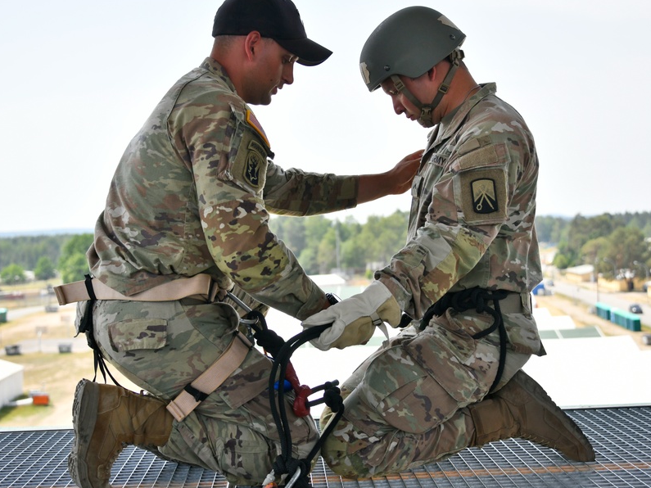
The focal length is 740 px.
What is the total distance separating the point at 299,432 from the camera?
2.31 metres

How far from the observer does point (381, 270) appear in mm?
2270

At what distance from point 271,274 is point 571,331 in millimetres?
18022

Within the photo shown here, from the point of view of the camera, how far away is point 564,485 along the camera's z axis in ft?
7.69

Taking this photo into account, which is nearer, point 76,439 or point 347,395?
point 76,439

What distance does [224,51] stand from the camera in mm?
2499

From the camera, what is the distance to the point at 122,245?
2.33 metres

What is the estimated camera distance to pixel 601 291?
41.5 metres

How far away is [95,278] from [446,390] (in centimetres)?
120

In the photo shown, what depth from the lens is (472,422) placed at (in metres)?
2.53

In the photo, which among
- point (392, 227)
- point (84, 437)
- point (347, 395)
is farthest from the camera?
point (392, 227)

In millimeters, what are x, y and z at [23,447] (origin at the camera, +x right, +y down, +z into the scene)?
(-1225, 825, 2976)

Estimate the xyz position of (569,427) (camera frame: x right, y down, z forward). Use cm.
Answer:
(84, 63, 253)

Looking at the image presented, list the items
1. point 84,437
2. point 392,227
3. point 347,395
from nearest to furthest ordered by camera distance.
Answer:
point 84,437
point 347,395
point 392,227

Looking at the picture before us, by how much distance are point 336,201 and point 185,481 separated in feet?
4.19

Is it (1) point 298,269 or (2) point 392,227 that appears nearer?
(1) point 298,269

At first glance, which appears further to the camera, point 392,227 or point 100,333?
point 392,227

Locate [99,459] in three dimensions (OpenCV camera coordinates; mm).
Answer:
(-692, 660, 2248)

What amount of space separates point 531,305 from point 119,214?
4.85ft

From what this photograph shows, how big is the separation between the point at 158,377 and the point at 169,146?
0.72 metres

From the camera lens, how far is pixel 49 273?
4820 centimetres

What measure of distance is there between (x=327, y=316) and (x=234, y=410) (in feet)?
1.45

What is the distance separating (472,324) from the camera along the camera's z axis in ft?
8.20
